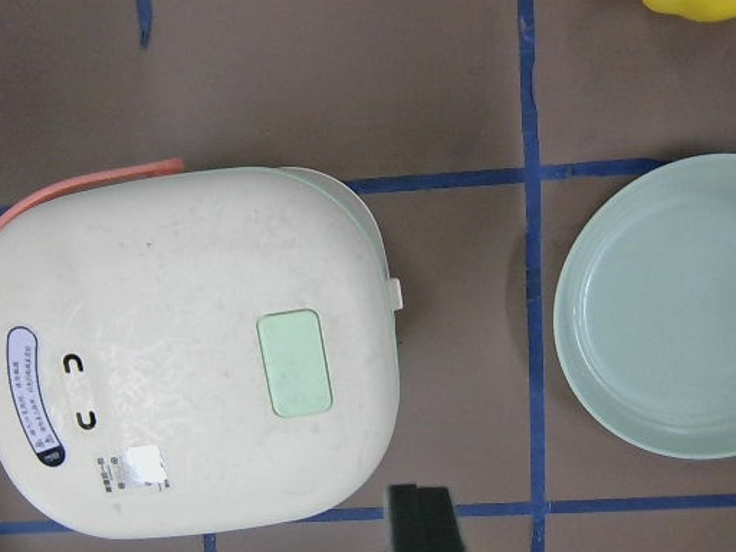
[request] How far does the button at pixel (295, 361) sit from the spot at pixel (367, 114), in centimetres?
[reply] ~21.6 cm.
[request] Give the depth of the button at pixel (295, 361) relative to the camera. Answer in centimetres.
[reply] ~27.8 cm.
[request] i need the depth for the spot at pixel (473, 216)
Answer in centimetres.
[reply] ~44.7 cm.
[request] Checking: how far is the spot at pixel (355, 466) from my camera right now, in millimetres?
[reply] ~291 mm.
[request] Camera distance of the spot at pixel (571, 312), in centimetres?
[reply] ~43.7 cm.
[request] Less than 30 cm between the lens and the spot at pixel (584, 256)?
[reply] No.
